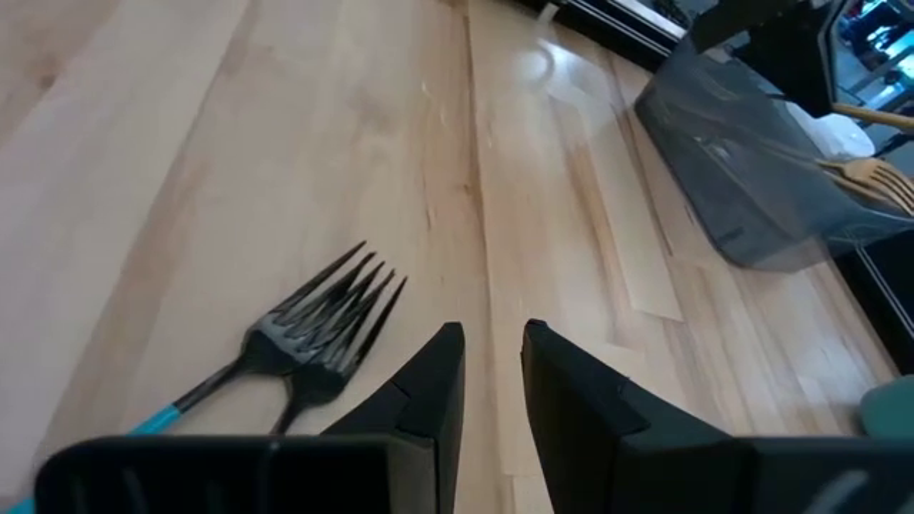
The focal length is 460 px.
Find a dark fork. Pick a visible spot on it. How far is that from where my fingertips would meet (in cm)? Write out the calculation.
Where the fingertips would meet: at (500, 338), depth ≈ 10.9 cm
Dark fork: at (300, 347), depth ≈ 15.7 cm
Ahead = object depth − fingertip depth = 15.7 − 10.9 = 4.8 cm
Right of the fingertips ≈ -6.3 cm
Down from the fingertips ≈ 1.1 cm
Distance = √(ahead² + right² + down²) = √(4.8² + (-6.3)² + 1.1²) = 8.0 cm
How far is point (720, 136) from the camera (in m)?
0.337
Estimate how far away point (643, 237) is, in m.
0.301
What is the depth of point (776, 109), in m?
0.306
